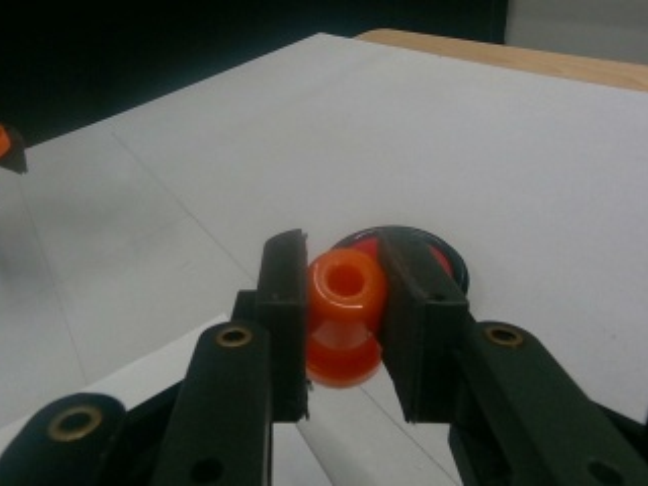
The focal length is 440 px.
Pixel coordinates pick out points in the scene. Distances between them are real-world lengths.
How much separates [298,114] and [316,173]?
10.3 cm

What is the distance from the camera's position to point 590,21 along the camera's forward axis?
1411mm

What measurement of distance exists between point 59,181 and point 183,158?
0.106 metres

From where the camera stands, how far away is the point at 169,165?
348 mm

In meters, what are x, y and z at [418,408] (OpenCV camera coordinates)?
(0.017, 0.030, 0.080)

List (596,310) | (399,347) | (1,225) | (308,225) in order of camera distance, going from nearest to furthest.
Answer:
(399,347) < (596,310) < (308,225) < (1,225)

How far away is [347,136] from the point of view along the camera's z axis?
0.336 meters

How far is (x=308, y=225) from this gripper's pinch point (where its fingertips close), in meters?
0.147

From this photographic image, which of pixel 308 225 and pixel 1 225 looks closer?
pixel 308 225

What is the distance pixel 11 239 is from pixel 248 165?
0.574 ft

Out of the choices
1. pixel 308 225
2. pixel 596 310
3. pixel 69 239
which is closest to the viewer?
pixel 596 310

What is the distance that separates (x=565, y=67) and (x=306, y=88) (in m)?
0.236

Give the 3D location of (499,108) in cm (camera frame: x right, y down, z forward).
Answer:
(13.0, -10.0, 33.2)

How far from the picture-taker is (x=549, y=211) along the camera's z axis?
23.5 centimetres

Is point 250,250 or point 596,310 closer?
point 596,310

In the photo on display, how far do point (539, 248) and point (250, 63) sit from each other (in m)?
0.402

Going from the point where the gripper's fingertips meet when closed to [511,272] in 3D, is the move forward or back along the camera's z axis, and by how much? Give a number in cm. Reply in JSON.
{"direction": "forward", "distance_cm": 9.3}

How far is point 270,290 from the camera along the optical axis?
7.8 centimetres

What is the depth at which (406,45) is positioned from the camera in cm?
52.2

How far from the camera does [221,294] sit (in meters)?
0.225

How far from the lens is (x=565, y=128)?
0.295m

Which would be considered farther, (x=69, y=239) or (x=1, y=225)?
(x=1, y=225)

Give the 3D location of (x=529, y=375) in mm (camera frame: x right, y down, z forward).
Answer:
(29, 19, 63)

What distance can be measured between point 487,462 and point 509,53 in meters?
0.478

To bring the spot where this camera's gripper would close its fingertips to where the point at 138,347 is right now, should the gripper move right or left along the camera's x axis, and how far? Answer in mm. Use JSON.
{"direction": "left", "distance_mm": 92}

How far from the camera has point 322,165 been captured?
31.0 cm

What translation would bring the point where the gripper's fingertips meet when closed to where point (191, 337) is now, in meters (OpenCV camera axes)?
(-0.066, 0.036, 0.093)
